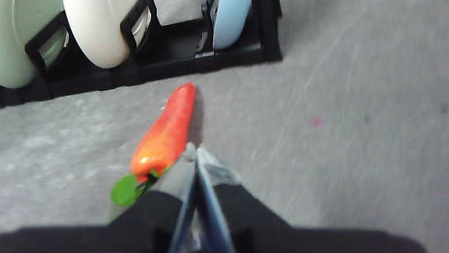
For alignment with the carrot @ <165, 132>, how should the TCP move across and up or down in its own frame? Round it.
3 cm to the left / 7 cm down.
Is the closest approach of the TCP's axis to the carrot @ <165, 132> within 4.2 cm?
No.
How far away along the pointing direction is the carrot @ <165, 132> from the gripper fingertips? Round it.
Roughly 15 cm.
